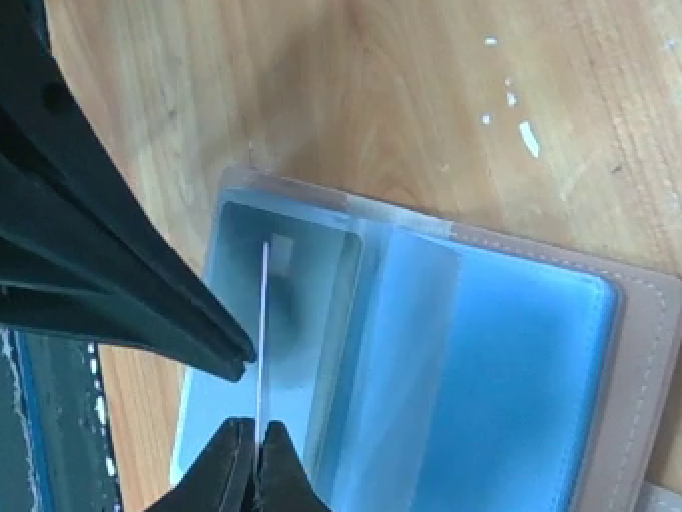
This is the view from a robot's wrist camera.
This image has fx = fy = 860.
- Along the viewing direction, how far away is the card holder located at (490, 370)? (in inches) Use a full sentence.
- As far as I can tell, the card holder located at (490, 370) is 7.4 in from the camera.
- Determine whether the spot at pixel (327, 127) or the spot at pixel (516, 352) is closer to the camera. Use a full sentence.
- In the comparison between the spot at pixel (327, 127) and the spot at pixel (516, 352), the closer to the camera is the spot at pixel (516, 352).
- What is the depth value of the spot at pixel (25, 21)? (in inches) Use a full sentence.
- The distance between the lens and the spot at pixel (25, 21) is 7.9 in.
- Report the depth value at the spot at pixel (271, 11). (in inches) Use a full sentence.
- The range from the camera to the spot at pixel (271, 11) is 10.7 in.
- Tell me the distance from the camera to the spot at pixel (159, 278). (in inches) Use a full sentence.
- From the viewpoint of this photo, the spot at pixel (159, 278) is 8.4 in away.
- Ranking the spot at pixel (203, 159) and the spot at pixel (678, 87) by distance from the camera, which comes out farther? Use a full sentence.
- Comparing the spot at pixel (203, 159) with the spot at pixel (678, 87), the object at greater depth is the spot at pixel (203, 159).
